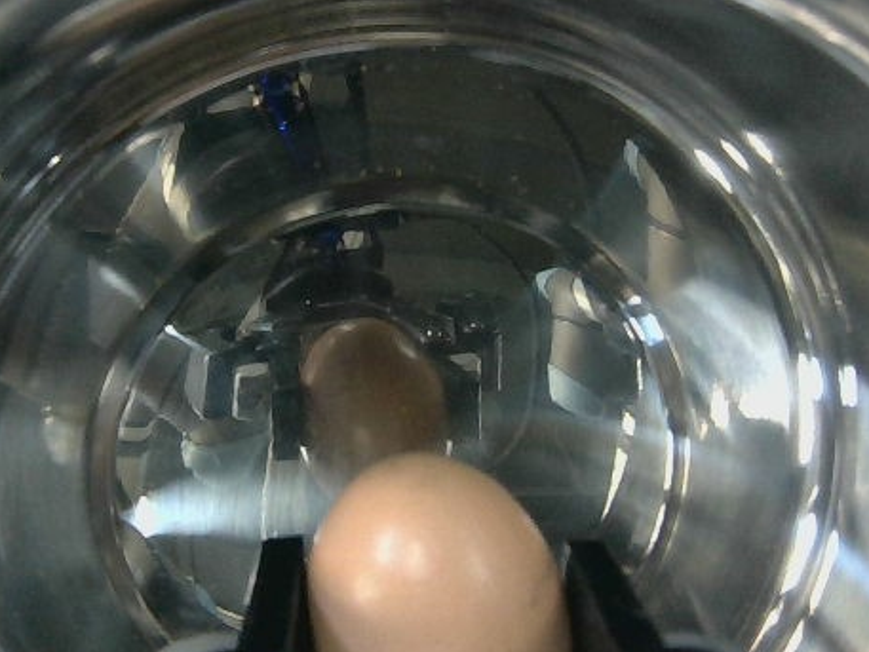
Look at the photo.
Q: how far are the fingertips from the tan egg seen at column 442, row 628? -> 34 mm
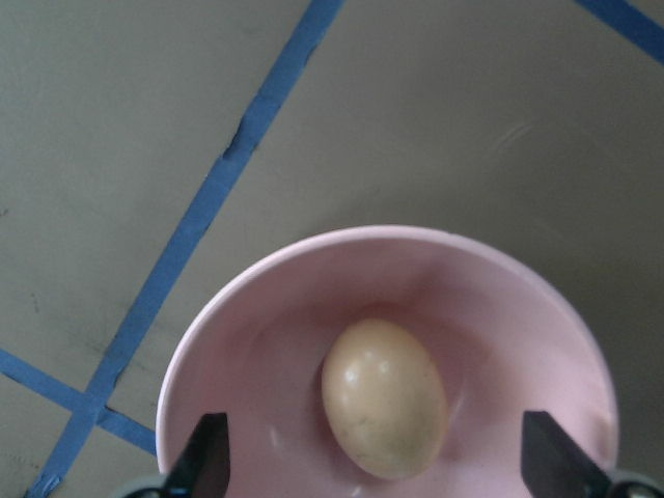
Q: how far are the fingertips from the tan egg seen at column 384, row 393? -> 11 mm
